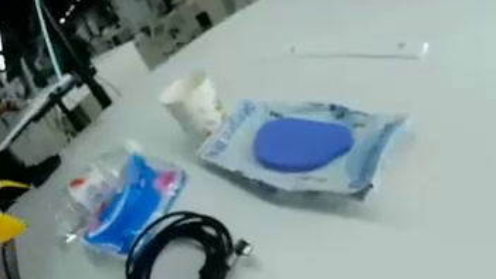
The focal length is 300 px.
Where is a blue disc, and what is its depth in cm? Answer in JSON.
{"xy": [291, 143], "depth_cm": 29.4}
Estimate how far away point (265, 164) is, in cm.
29.1
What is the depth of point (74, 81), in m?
0.678
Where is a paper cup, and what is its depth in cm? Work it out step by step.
Location: (190, 99)
Edges: (177, 120), (215, 90)
Size in the image = √((215 - 177)² + (120 - 90)²) = 48 px
Real size ≈ 5.6 cm
Depth = focal length × real size / size in the image = 300 × 5.6 / 48 = 35.0 cm
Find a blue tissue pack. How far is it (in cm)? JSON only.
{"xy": [231, 149], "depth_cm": 33.8}
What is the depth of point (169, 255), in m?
0.269
